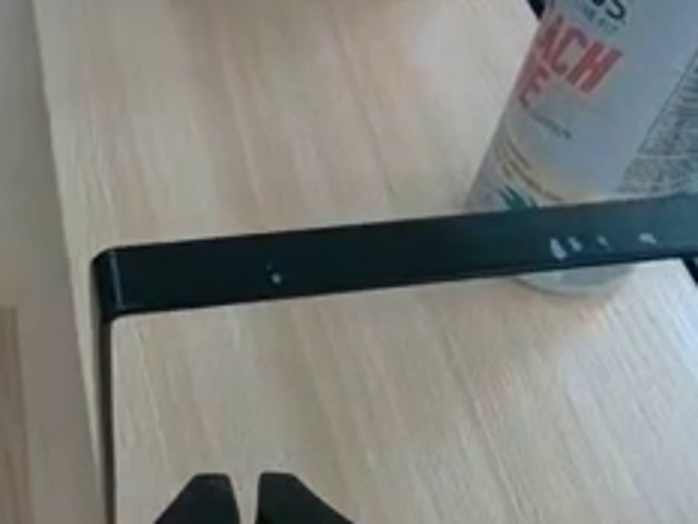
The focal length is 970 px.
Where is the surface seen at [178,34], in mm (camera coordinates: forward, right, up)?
(369, -65, 85)

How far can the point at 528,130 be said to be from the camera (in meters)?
0.285

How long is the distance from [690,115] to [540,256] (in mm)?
140

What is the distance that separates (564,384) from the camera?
29.6 centimetres

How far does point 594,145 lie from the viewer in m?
0.272

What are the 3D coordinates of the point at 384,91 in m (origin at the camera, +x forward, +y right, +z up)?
(0.367, 0.011, 0.061)

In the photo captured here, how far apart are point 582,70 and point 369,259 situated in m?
0.147

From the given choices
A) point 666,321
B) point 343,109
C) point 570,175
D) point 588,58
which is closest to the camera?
point 588,58

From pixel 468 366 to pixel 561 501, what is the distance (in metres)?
0.046

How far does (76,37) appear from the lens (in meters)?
0.359

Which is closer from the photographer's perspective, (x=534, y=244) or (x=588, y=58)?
(x=534, y=244)

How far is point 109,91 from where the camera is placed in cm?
34.4

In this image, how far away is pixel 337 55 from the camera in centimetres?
37.5

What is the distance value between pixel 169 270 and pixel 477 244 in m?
0.042

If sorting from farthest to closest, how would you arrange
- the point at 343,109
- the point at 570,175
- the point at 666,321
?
the point at 343,109
the point at 666,321
the point at 570,175

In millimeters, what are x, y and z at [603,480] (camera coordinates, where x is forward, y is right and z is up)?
(277, 68, -60)

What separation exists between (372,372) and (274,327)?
0.032 metres

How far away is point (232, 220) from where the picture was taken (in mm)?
315

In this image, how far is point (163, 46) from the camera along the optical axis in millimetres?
364

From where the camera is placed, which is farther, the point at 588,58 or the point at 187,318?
the point at 187,318

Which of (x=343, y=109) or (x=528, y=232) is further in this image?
(x=343, y=109)

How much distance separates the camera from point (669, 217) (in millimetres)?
148

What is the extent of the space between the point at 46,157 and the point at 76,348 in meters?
0.094
